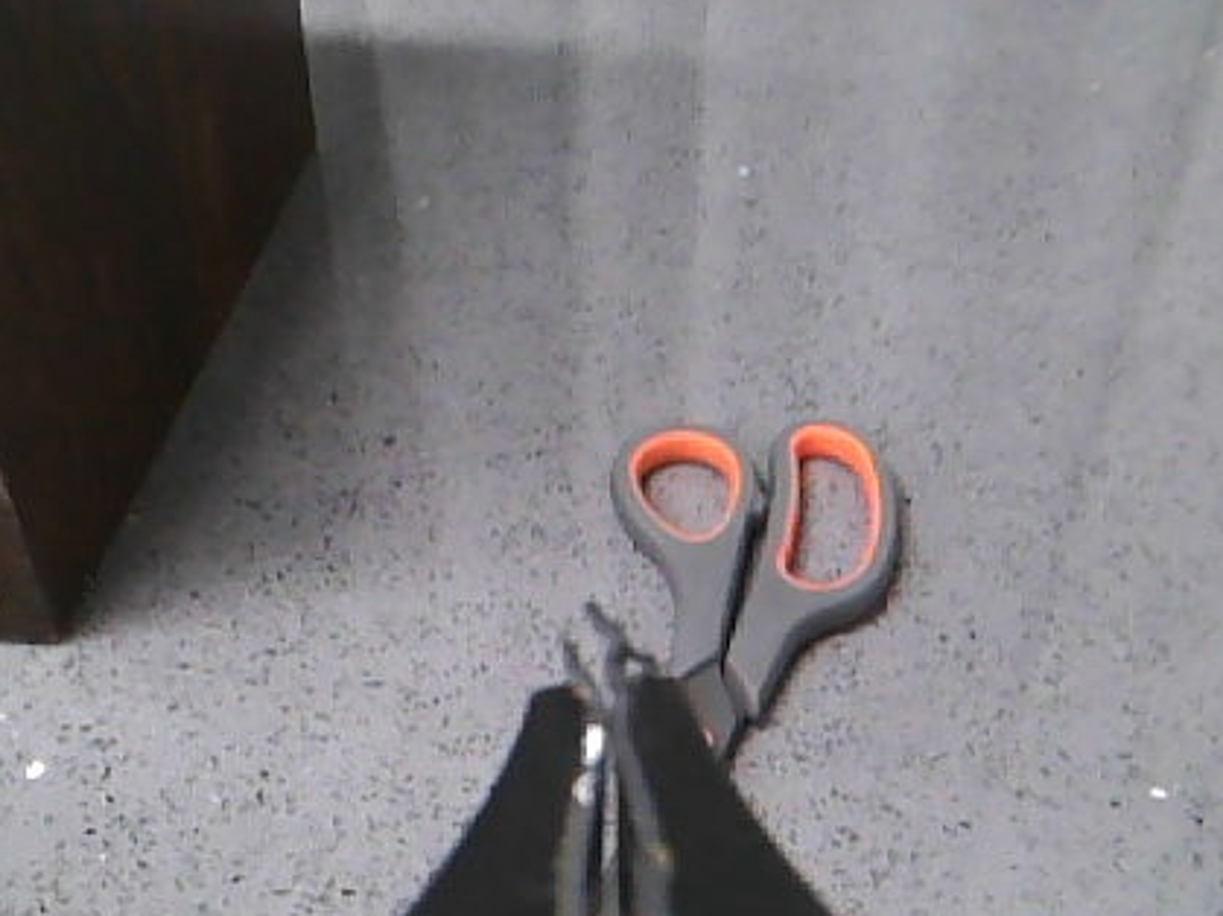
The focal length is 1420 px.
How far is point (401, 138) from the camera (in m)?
0.546
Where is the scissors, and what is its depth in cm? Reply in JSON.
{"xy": [748, 605], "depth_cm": 35.4}
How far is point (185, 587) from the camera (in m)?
0.366
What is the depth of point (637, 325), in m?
0.456
